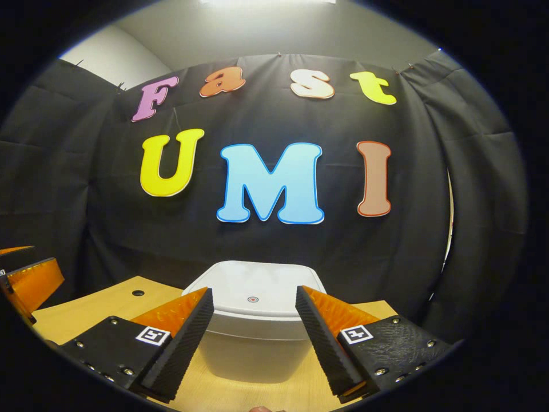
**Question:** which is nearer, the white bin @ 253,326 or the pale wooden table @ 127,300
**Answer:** the white bin

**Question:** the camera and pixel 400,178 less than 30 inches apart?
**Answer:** yep

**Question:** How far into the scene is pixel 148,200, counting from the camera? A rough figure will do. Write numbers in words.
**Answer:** twenty-four inches

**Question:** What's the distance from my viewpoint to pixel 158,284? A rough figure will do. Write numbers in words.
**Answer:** twenty-four inches

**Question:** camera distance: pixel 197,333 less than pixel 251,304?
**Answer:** yep

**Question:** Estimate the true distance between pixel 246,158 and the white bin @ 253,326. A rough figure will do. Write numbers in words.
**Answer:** twenty-one inches

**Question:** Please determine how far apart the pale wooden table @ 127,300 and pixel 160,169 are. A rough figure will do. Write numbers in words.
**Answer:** twenty-three inches

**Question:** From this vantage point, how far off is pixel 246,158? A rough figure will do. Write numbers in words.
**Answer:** twenty-two inches

